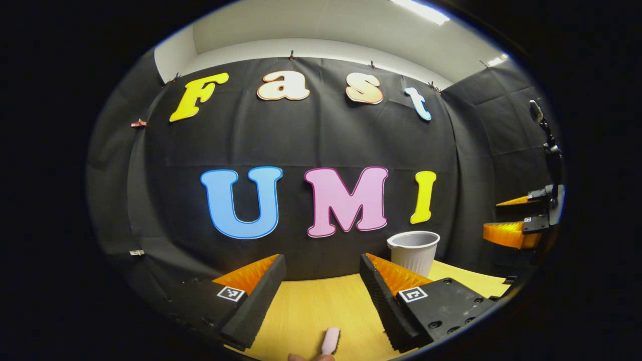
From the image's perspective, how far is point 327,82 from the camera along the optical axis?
0.574m

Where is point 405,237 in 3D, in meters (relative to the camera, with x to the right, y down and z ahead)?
(0.380, 0.281, 0.617)

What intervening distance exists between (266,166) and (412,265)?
68.3 cm

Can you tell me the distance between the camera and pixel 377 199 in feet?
1.954

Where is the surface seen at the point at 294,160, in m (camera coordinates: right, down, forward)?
(-0.091, -0.091, 0.545)

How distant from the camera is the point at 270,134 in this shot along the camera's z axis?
53.2 centimetres

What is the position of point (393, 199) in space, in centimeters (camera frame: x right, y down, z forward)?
(30.5, 7.7, 62.5)

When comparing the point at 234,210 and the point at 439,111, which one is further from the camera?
the point at 439,111

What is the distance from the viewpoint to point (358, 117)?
1.944ft

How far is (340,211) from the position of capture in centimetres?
57.1

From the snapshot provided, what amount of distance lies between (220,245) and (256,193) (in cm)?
29.3

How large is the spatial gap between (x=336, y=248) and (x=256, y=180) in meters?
0.416

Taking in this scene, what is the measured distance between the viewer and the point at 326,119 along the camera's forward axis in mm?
562

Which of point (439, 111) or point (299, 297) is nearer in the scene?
point (299, 297)

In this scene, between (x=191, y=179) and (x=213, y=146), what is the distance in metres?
0.171

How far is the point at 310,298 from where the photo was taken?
44.2 cm

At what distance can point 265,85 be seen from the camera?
52.9cm

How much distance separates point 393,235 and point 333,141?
51.7cm

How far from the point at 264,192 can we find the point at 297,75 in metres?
0.576

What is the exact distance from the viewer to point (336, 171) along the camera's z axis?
0.571 m
